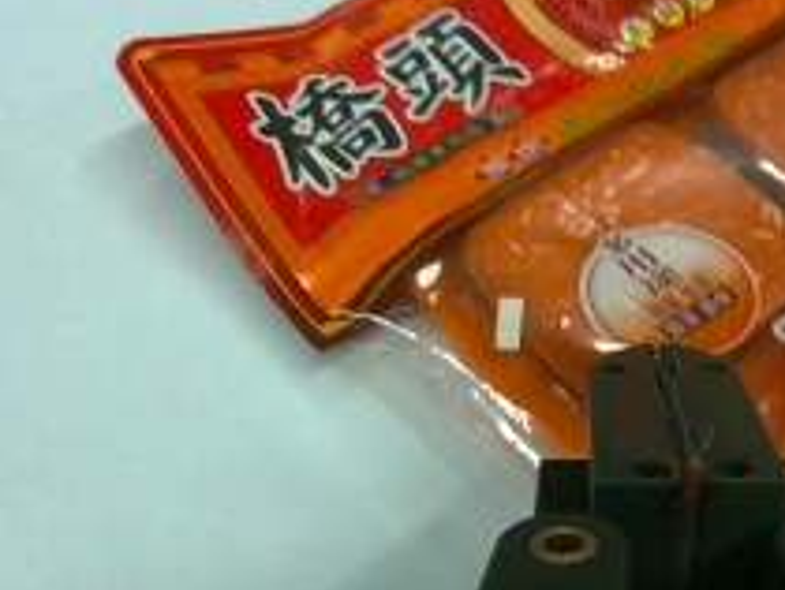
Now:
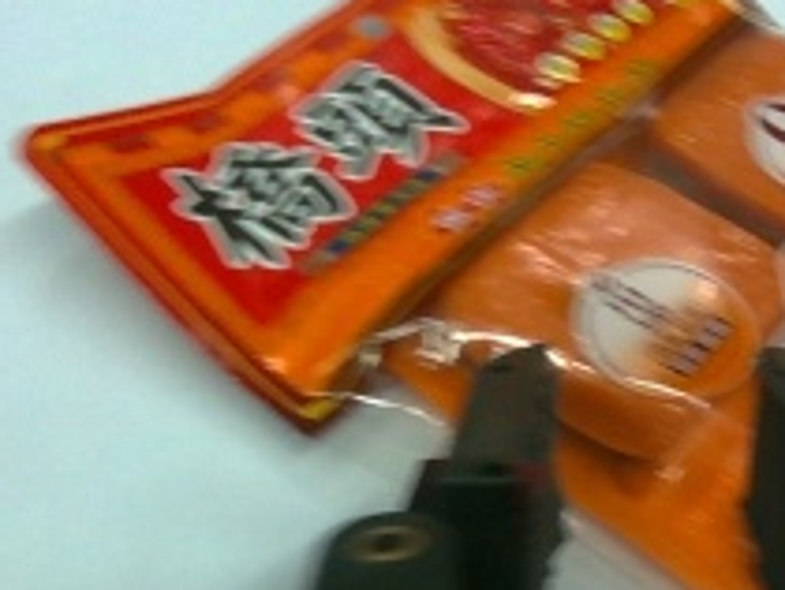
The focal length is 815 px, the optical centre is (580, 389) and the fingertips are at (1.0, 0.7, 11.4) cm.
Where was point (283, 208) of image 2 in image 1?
[343, 139]
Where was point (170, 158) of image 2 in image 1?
[251, 82]
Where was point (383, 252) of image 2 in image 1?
[423, 189]
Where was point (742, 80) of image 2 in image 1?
out of view
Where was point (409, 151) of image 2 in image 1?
[469, 97]
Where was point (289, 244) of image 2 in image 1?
[341, 173]
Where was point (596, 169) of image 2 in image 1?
[644, 131]
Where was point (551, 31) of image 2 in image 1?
out of view
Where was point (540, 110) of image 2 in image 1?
[606, 70]
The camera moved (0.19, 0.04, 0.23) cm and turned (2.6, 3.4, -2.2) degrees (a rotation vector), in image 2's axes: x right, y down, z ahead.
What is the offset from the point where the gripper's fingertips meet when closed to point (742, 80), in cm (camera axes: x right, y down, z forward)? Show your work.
Match in image 1: out of view, so can't triangulate
Depth ≈ 20.2 cm
Right of the camera = (x − centre x) × depth ÷ focal length = (742 − 580) × 20.2 ÷ 815 = 4.0 cm
Down from the camera = (y − centre y) × depth ÷ focal length = (80 − 389) × 20.2 ÷ 815 = -7.7 cm
Offset = (right, down, depth) − fingertips = (4.0, -7.7, 20.2) − (1.0, 0.7, 11.4) = (3.0, -8.4, 8.8) cm
Between the fingers? no
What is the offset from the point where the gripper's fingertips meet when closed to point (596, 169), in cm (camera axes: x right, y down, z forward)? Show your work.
Match in image 1: (644, 131)
Lens distortion: small
Corrected for the turn = (644, 131) rotated by (-2.6, -3.4, 2.2) degrees = (604, 174)
Parallax in x = 604 − 596 = 8 px, too small to triangulate
Depth ≈ 18.7 cm
Right of the camera = (x − centre x) × depth ÷ focal length = (596 − 580) × 18.7 ÷ 815 = 0.4 cm
Down from the camera = (y − centre y) × depth ÷ focal length = (169 − 389) × 18.7 ÷ 815 = -5.0 cm
Offset = (right, down, depth) − fingertips = (0.4, -5.0, 18.7) − (1.0, 0.7, 11.4) = (-0.6, -5.7, 7.3) cm
Between the fingers? no
